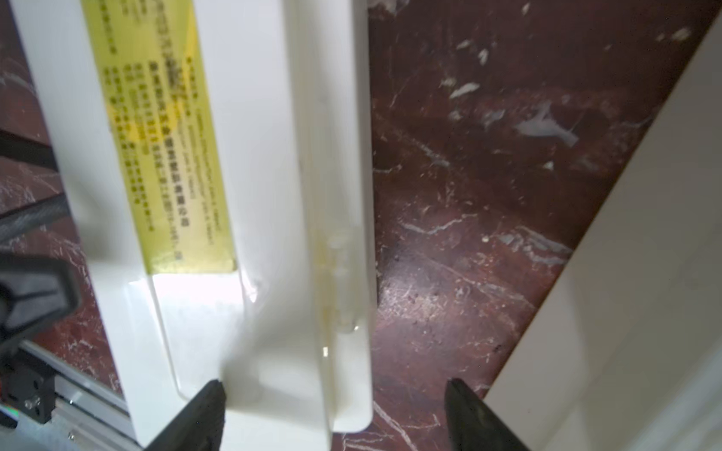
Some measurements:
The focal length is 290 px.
Is distance camera to pixel <149, 294> smaller than 1 inch?
No
Depth of pixel <197, 375> from the viewer?
3.7 inches
Find how much deeper pixel <434, 149> is than pixel <240, 394> in this image.
2.2 inches
distance from camera to pixel <308, 437>?
3.9 inches
Guess how far pixel <677, 57> is from the lens.
5.0 inches
How far away from the viewer does pixel <278, 38> sit?
2.8 inches
